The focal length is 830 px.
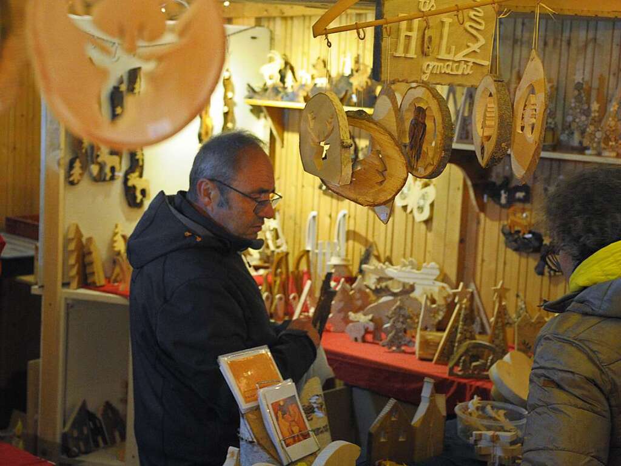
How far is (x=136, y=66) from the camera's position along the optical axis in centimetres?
105

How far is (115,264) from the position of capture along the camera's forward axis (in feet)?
13.1

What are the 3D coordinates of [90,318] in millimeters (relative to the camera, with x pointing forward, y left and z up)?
(4000, 1065, -416)

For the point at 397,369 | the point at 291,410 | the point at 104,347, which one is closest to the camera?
the point at 291,410

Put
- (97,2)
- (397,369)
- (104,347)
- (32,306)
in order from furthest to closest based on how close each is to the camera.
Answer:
(32,306)
(104,347)
(397,369)
(97,2)

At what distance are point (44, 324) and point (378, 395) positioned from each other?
1.61 m

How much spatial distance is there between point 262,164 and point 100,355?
1.98m

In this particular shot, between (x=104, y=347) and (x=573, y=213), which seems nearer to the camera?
(x=573, y=213)

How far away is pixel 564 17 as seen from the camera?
3.14 m

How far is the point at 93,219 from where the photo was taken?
3.93m

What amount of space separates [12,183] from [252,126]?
2354 mm

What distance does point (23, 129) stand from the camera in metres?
6.05

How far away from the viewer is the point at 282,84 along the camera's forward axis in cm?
429

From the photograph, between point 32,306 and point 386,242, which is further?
point 32,306

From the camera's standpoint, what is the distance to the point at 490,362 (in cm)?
335

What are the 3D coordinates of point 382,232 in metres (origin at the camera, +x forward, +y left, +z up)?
(4.25, -0.37, 0.00)

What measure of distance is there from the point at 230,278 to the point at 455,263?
1.80 m

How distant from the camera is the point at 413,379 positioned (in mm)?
3396

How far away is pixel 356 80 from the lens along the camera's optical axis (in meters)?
3.91

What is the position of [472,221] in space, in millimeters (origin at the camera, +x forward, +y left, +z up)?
(3920, -767, 53)

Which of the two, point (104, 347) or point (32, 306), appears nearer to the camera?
point (104, 347)

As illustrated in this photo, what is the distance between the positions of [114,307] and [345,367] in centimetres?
130

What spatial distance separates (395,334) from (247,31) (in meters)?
1.86
